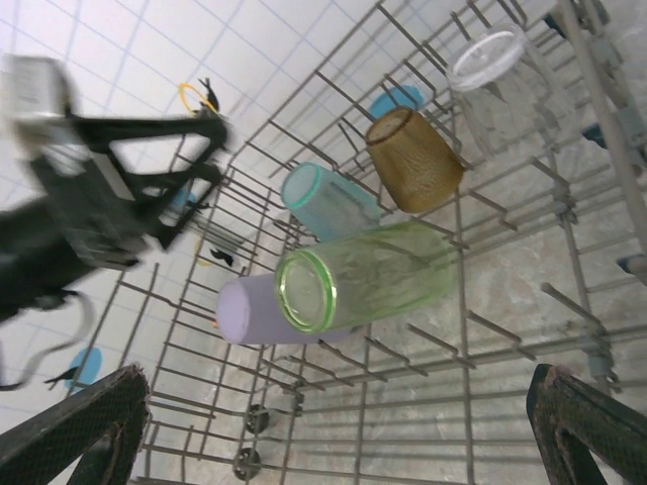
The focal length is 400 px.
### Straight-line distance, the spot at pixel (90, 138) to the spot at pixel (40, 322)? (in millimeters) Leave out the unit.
692

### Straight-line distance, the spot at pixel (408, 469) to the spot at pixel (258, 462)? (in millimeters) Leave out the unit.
233

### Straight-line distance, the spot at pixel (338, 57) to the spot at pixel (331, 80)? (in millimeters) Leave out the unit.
39

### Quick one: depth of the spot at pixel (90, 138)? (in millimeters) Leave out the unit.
193

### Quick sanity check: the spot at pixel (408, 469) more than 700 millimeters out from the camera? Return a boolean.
false

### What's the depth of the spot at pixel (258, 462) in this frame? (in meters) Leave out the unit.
0.483

